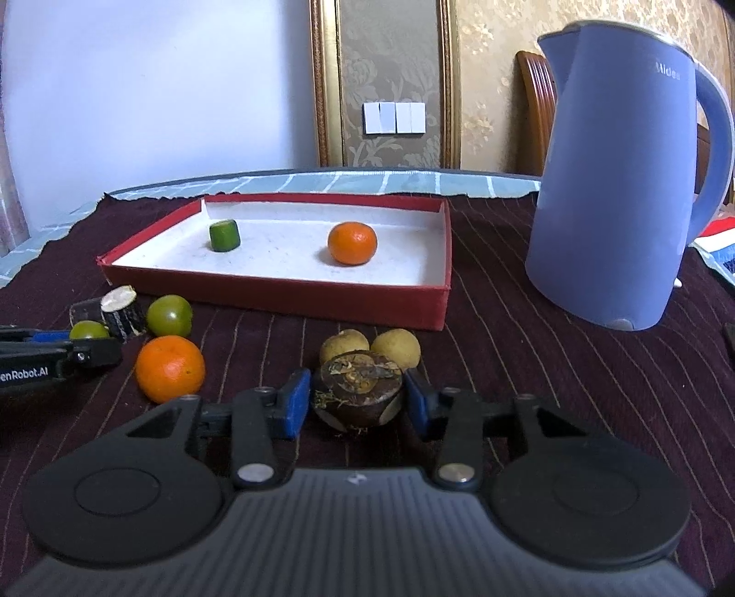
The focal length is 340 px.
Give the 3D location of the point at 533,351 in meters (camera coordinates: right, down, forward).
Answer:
(0.112, 0.039, 0.194)

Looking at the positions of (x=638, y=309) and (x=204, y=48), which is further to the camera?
(x=204, y=48)

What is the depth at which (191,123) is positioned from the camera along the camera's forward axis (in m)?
0.884

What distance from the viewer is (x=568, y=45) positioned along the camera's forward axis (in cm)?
16.4

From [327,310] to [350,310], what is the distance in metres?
0.016

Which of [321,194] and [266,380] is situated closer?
[266,380]

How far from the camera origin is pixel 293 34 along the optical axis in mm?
781

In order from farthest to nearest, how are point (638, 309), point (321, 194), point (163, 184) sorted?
point (163, 184) → point (321, 194) → point (638, 309)

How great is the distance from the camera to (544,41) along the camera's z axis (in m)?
0.178

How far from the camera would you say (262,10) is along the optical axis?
28.67 inches

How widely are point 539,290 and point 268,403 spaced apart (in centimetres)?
24.3

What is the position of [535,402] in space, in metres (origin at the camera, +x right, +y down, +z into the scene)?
(0.049, 0.031, 0.081)

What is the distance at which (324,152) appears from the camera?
2.891 ft

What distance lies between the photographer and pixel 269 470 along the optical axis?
0.059 metres

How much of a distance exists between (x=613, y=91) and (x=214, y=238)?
1.242 feet

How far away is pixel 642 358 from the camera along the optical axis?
0.566 ft

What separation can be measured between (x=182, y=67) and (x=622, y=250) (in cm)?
114.4

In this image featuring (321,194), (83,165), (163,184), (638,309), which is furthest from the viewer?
(83,165)

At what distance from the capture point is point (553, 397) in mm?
161

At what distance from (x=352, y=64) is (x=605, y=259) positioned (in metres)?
0.849

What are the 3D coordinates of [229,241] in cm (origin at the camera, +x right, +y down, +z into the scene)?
(-13.3, -5.2, 34.0)

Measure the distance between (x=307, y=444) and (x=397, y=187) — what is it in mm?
463

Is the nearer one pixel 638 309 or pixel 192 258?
pixel 638 309
